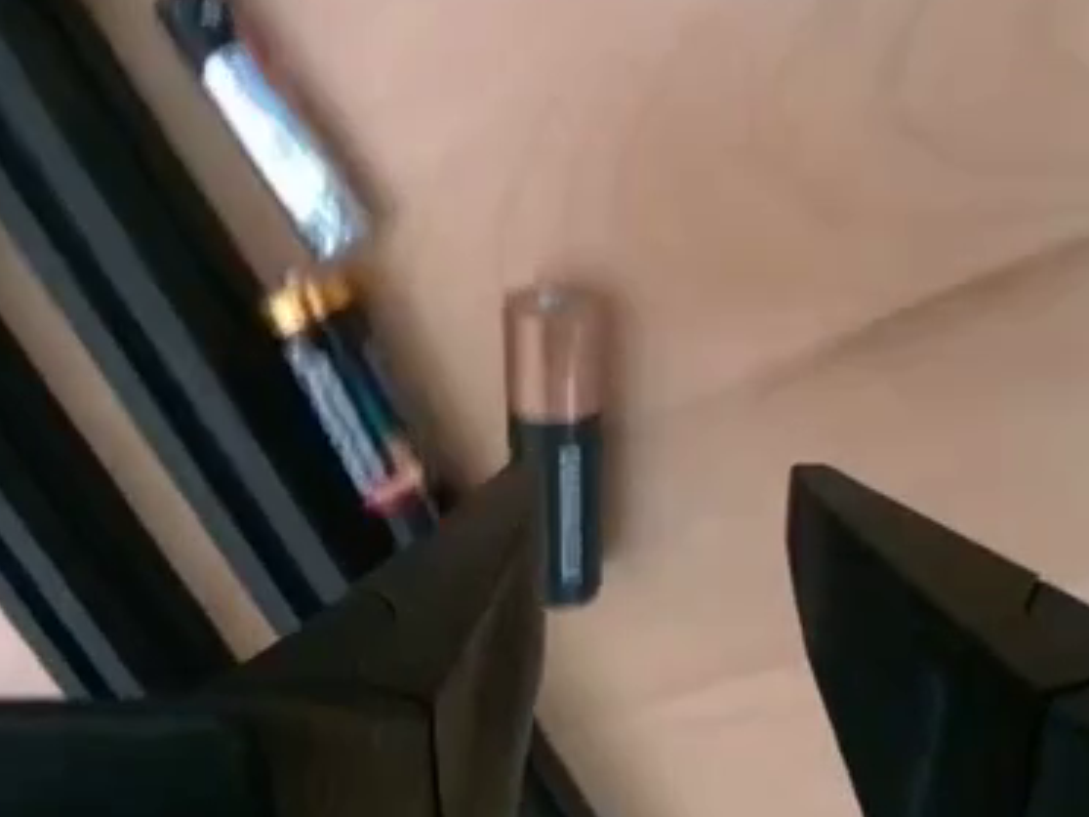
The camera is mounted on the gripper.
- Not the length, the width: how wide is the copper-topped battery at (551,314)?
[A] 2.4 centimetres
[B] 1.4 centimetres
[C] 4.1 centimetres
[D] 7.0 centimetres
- [B]
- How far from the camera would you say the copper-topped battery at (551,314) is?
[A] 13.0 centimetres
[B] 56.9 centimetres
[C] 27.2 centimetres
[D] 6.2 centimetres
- [A]
